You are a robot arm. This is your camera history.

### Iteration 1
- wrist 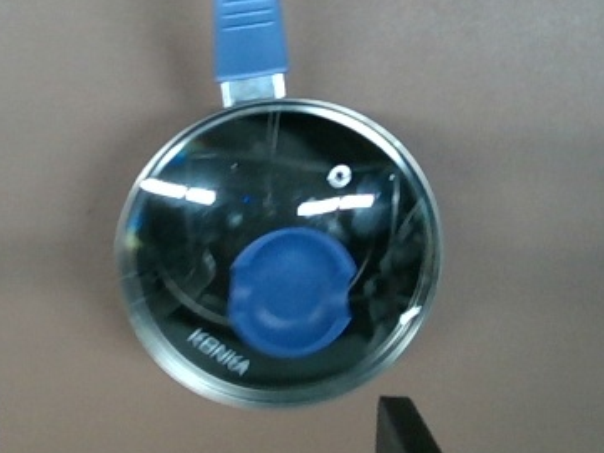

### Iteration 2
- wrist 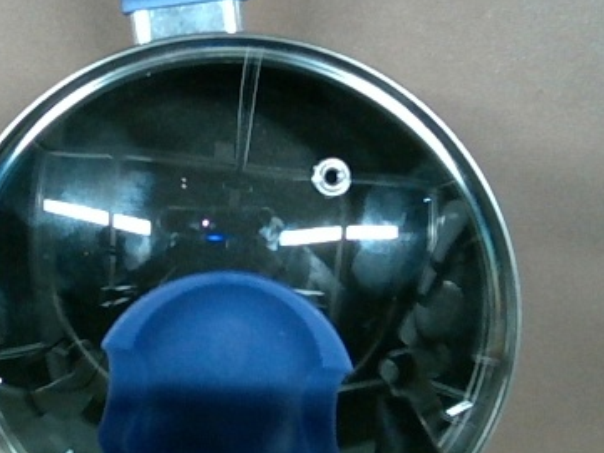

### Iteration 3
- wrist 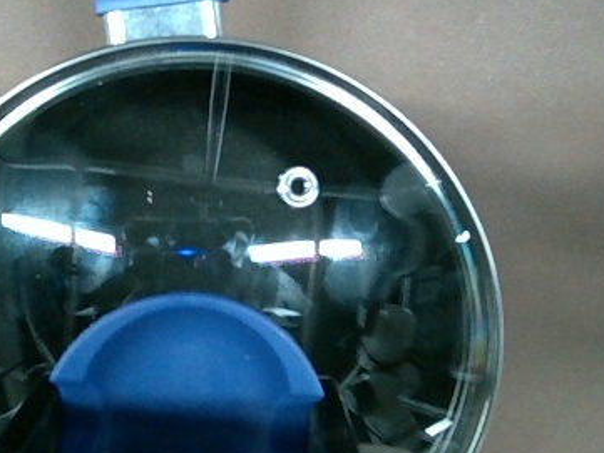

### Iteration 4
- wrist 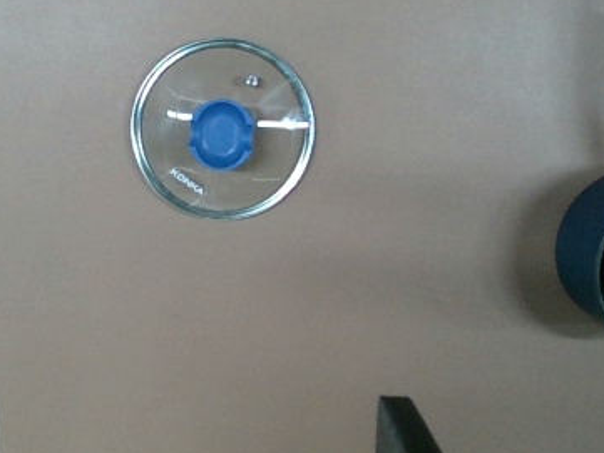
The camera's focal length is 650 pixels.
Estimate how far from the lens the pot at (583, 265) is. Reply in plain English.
The pot at (583, 265) sits about 63.0 cm away.
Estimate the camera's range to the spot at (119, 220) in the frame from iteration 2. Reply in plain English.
18.7 cm, roughly.
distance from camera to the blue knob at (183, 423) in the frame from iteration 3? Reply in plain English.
Close to 14.9 cm.
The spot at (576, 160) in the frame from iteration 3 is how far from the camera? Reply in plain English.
27.3 cm or so.
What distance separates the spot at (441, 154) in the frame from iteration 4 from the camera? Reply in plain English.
64.2 cm from the camera.
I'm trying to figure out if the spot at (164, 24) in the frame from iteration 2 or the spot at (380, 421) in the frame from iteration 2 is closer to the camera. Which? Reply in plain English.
The nearer one is the spot at (380, 421) in the frame from iteration 2.
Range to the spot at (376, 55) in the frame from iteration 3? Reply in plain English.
Roughly 25.5 cm from the viewpoint.
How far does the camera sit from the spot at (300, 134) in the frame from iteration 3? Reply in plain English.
Around 18.0 cm.
